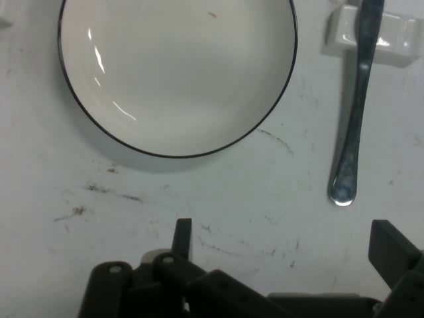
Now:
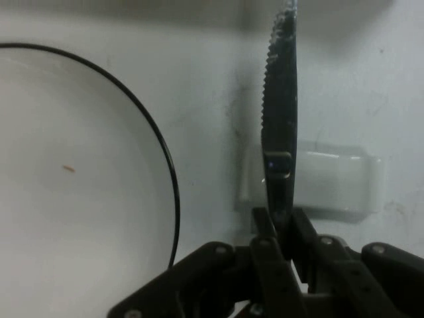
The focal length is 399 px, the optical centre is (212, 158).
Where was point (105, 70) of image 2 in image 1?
out of view
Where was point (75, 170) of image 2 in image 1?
[218, 17]
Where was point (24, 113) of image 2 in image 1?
out of view
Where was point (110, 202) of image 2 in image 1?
[241, 41]
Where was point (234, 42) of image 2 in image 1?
out of view
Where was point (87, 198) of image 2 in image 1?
[225, 37]
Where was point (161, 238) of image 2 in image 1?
[274, 67]
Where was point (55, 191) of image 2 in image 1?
[204, 30]
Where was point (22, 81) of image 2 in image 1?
out of view
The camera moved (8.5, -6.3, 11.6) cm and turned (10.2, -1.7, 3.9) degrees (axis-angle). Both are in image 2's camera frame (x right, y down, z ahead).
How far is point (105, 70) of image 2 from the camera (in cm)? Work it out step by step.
Same point in image 1: out of view, so can't triangulate
Depth ≈ 23.4 cm
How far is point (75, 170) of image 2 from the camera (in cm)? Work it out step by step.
Same point in image 1: (218, 17)
Lens distortion: small
With the camera's turn undone = (218, 17) rotated by (-10.2, 1.7, -3.9) degrees = (223, 92)
Parallax in x = 223 - 75 = 148 px
Pixels from centre = 223 - 212 = 11 px
Depth = (focal length · move right - pixels from centre · move ahead) / parallax = (399 · 8.5 - 11 · 11.6) / 148 = (3391.5 - 127.6) / 148 = 3263.9 / 148 = 22.1 cm
